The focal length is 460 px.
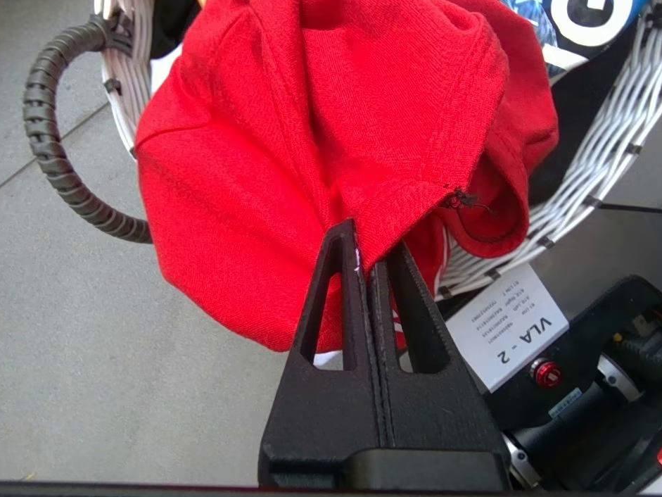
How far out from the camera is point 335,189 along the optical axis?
0.546 feet

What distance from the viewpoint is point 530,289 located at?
428 millimetres

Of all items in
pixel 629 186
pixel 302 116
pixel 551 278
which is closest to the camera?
pixel 302 116

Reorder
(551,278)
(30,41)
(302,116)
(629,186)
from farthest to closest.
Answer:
1. (629,186)
2. (30,41)
3. (551,278)
4. (302,116)

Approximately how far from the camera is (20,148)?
1.829ft

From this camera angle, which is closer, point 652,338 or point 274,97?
point 274,97

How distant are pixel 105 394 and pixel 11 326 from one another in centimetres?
15.4

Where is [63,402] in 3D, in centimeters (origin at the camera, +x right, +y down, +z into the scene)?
(-37.6, 21.6, 62.6)

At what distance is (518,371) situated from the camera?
44.2 centimetres

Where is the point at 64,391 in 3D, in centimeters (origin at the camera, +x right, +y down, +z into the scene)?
(-37.3, 20.0, 62.3)

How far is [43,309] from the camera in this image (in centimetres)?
59.8

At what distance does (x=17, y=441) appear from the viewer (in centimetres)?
62.3

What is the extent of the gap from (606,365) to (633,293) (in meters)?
0.123

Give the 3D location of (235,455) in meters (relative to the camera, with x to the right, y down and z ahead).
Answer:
(-0.148, 0.320, 0.696)

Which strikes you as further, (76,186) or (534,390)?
(534,390)

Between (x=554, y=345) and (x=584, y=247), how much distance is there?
9.8 cm

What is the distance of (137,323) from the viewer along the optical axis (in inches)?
24.63

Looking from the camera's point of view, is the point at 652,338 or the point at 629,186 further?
the point at 629,186

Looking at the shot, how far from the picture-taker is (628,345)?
581 millimetres

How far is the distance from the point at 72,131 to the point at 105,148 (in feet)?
0.140

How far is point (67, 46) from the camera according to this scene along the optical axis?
0.217 meters

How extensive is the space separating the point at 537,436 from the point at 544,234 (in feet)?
0.950

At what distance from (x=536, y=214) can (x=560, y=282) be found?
12.8 centimetres
